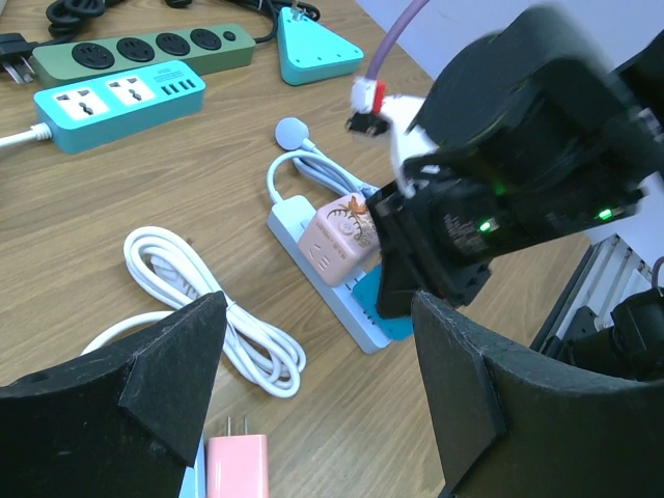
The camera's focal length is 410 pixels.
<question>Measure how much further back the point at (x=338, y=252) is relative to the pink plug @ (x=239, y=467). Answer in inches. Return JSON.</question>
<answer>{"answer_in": 2.7}</answer>
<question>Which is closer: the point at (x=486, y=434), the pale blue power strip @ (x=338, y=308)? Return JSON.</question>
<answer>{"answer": "point at (x=486, y=434)"}</answer>
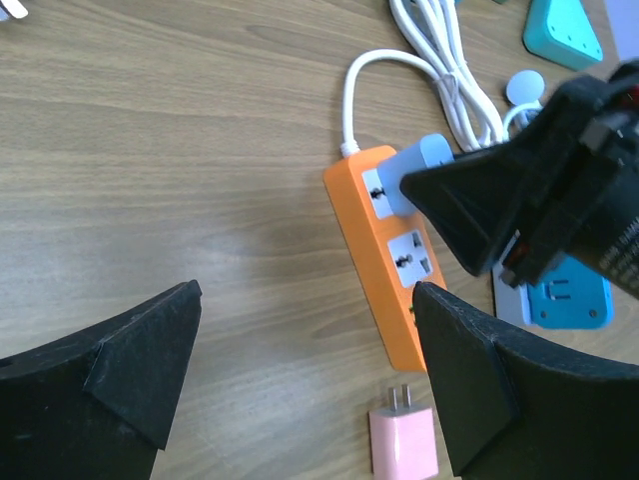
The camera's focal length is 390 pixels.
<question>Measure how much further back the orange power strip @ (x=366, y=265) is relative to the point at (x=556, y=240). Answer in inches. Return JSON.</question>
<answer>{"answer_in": 4.1}</answer>
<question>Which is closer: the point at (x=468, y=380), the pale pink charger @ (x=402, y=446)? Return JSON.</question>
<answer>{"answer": "point at (x=468, y=380)"}</answer>
